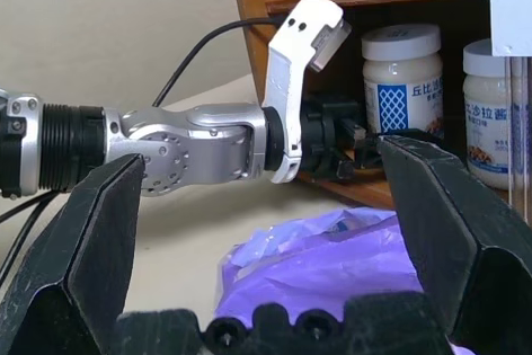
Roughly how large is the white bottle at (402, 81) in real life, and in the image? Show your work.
Physical span ≈ 7.2 cm
Opposite edges: (402, 25), (402, 129)
Span in the image = 129 - 25 = 104 px
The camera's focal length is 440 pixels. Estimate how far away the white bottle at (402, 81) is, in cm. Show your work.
Distance = focal length * physical span / span in the image = 440 * 7.2 / 104 = 30.5 cm
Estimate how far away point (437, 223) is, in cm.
7.9
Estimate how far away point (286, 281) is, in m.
0.20
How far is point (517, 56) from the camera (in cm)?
18.5
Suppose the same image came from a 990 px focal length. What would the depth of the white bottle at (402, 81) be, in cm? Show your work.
Distance = focal length * physical span / span in the image = 990 * 7.2 / 104 = 68.5 cm
